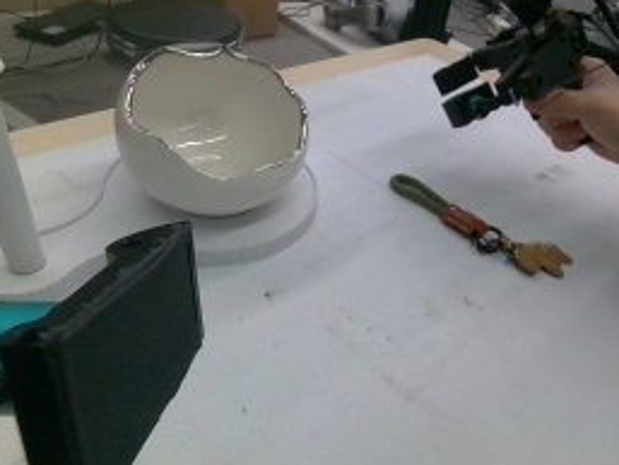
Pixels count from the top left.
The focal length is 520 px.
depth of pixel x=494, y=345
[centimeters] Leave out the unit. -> 35
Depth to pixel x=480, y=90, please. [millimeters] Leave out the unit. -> 393
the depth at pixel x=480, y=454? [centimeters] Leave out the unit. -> 29
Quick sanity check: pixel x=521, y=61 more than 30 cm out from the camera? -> Yep
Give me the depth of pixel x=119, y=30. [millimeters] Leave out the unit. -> 1252
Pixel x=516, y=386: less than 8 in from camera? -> Nope
